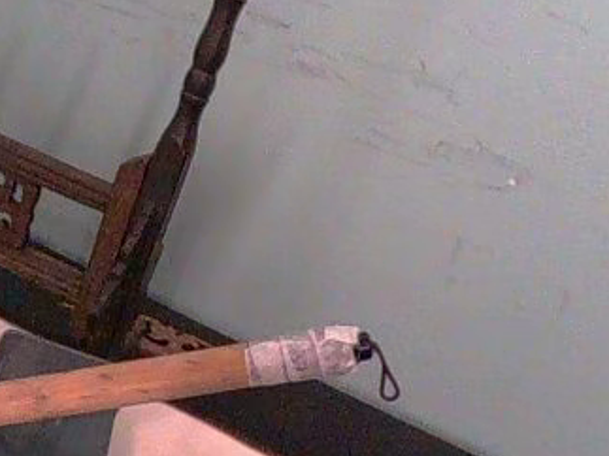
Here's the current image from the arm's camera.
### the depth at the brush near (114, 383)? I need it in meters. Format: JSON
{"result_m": 0.214}

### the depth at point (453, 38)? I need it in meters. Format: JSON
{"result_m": 0.380}

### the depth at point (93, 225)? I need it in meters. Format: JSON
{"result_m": 0.451}

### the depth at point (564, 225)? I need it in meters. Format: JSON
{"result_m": 0.397}

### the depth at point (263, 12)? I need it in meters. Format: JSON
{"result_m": 0.395}

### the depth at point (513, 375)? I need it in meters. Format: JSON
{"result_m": 0.429}

